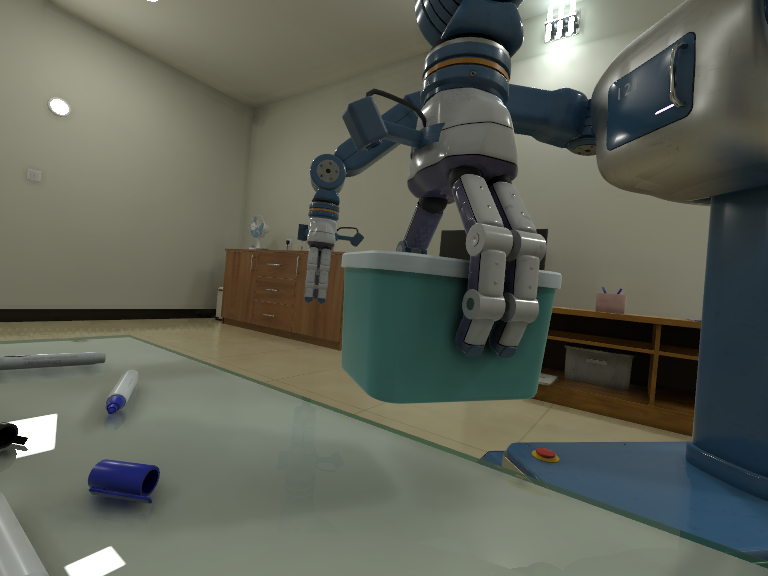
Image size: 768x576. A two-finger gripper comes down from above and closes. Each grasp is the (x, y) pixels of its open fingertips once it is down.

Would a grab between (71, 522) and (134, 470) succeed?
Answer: Yes

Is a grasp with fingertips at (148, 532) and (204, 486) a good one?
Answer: No

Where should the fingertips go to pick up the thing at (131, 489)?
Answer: [[72, 491], [168, 506]]

